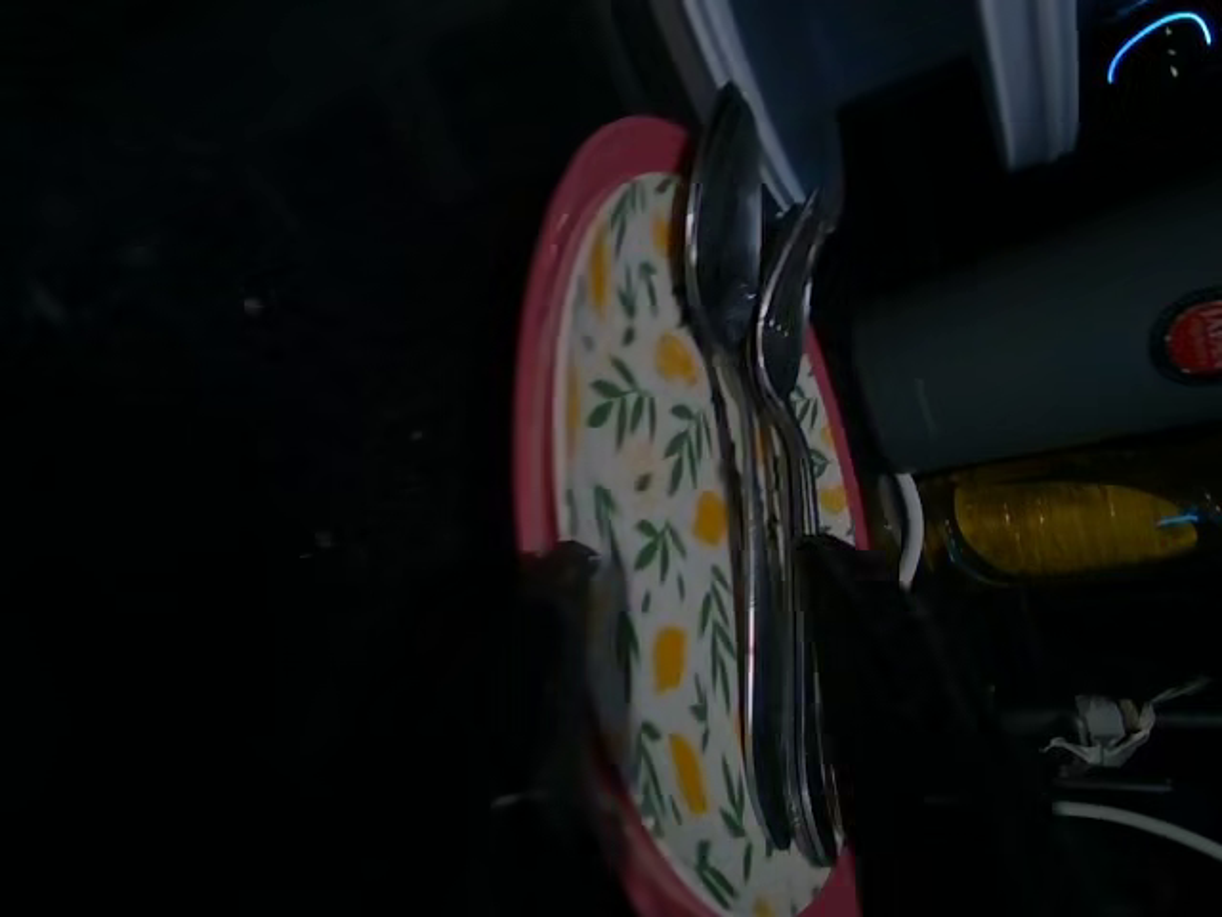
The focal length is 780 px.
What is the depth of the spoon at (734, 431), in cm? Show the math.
True span ≈ 17.1 cm
Edge pixels: (716, 99), (755, 812)
Span in the image = √((755 − 716)² + (812 − 99)²) = 714 px
Depth = focal length × true span ÷ span in the image = 780 × 17.1 ÷ 714 = 18.7 cm
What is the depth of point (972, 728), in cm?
7.0
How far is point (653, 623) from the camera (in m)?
0.16
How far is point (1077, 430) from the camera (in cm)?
41.8
